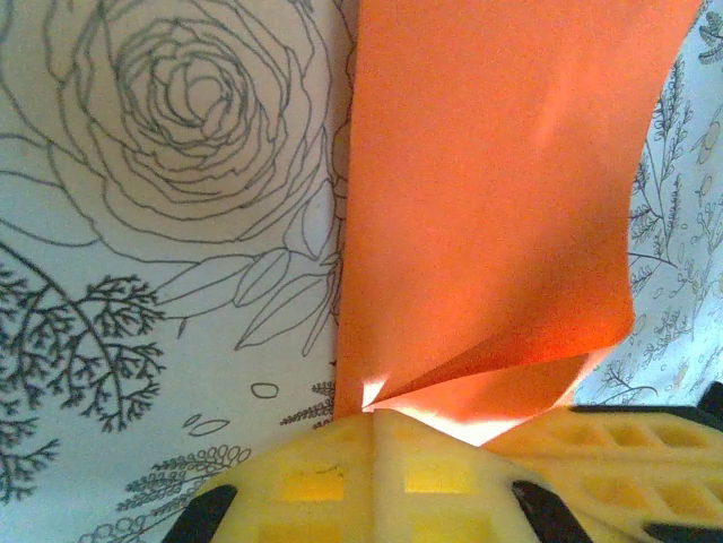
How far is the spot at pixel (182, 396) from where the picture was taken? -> 6.6 cm
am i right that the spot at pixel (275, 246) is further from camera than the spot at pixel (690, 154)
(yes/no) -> no
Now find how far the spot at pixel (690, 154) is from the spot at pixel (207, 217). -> 15.1 cm
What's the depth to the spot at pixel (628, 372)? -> 17.9 cm
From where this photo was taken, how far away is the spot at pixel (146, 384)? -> 6.2 cm
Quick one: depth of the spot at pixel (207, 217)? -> 5.8 cm
